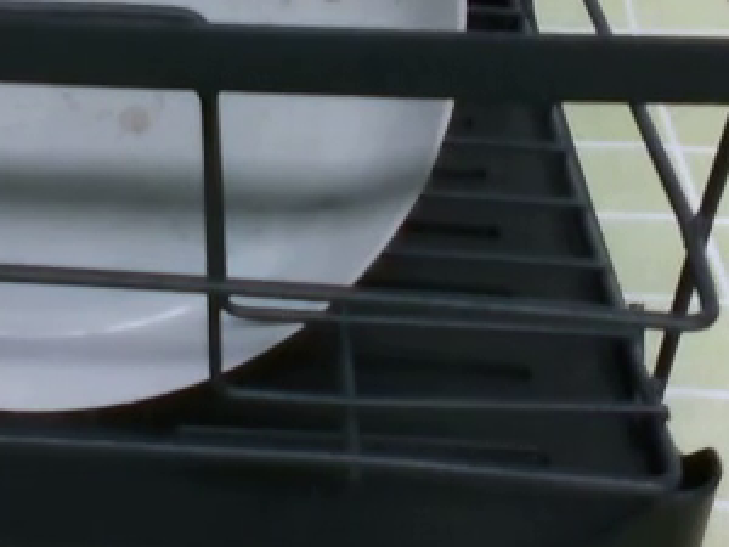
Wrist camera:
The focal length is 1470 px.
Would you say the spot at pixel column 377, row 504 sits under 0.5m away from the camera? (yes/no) Yes
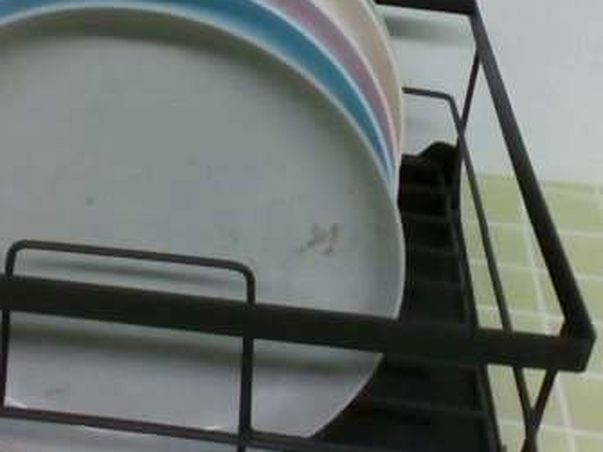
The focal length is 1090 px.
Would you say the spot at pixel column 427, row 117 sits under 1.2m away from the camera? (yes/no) Yes
